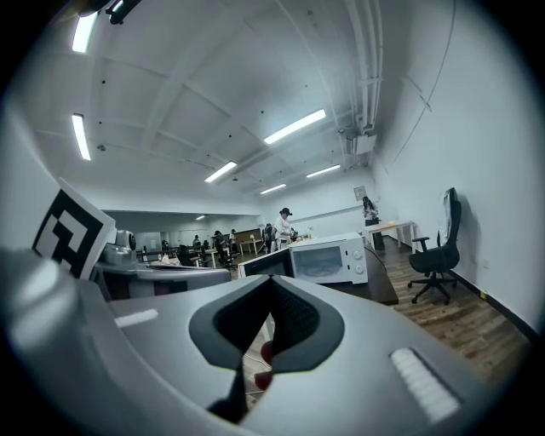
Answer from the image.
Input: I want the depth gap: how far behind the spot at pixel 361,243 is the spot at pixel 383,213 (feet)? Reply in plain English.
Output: Depth difference is 10.8 ft.
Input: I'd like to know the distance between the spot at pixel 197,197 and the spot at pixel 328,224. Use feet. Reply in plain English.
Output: Best guess: 17.1 ft.
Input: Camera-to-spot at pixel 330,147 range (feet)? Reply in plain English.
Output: Its depth is about 12.2 ft.
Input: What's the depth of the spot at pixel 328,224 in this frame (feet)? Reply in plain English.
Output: Close to 16.8 ft.
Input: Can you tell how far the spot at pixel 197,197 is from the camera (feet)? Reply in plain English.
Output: I'd say 14.4 ft.
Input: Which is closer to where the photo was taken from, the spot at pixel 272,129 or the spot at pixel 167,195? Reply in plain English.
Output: The spot at pixel 272,129, by the look of it.
